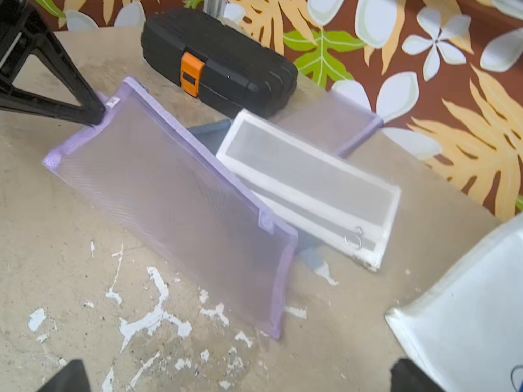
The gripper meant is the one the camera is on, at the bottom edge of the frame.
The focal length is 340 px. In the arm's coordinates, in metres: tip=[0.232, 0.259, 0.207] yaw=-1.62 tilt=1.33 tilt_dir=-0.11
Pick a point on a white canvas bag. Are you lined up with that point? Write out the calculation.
White canvas bag: at (519, 303)
Going straight down, the gripper lands: below the image
Error right in the image ~ 0.222 m
Error up in the image ~ 0.096 m
Image right, in the arm's axes = (cos(yaw), sin(yaw)) = (cos(-1.62), sin(-1.62)) = (-0.049, -0.999)
Image up, in the arm's axes = (-sin(yaw), cos(yaw)) = (0.999, -0.049)
Move = error right * image right + error up * image up = 0.222 * (-0.049, -0.999) + 0.096 * (0.999, -0.049) = (0.085, -0.226) m
Target = tip + move = (0.232, 0.259) + (0.085, -0.226) = (0.317, 0.033) m
Length of the move = sqrt(0.085**2 + (-0.226)**2) = 0.241 m
Lined up (within 0.02 m)? 0.241 >= 0.02, so no
